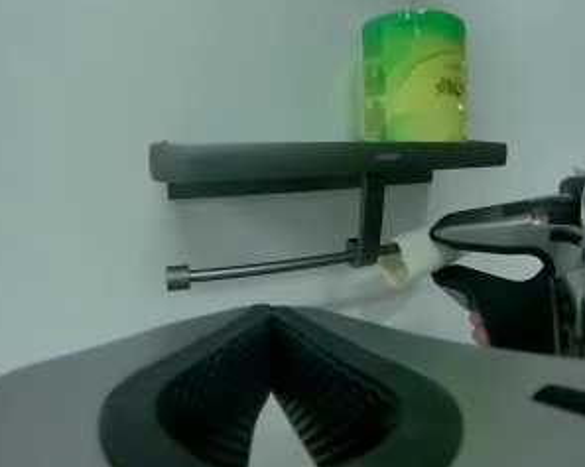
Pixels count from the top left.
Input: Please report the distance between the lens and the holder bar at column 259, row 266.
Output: ~20.0 centimeters.
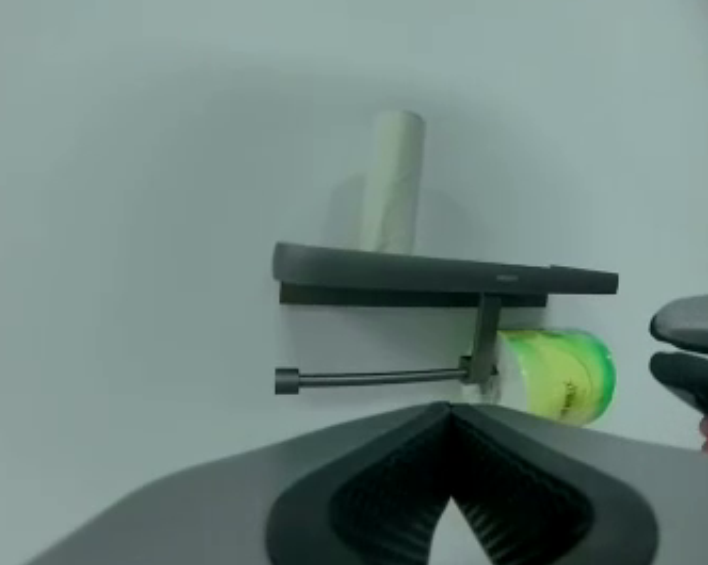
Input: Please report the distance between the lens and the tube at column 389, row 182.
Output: ~20.7 centimeters.
